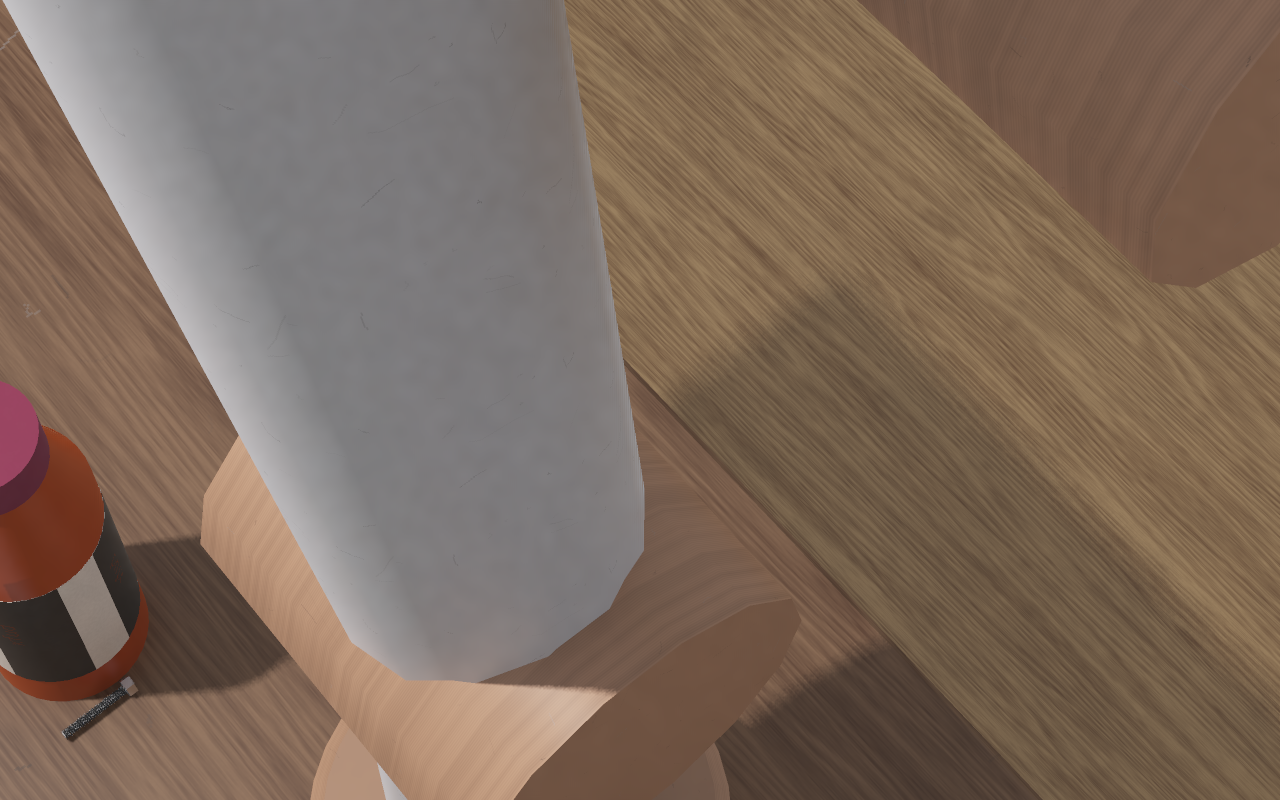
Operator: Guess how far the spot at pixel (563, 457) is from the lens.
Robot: About 37.8 cm.
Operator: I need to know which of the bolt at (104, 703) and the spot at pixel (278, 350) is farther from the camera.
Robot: The bolt at (104, 703).
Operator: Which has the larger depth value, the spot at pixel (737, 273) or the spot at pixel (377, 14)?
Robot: The spot at pixel (737, 273).
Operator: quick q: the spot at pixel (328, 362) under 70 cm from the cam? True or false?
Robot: True.
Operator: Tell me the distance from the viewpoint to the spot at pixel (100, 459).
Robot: About 70.6 cm.
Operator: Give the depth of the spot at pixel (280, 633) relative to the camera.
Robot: About 48.4 cm.
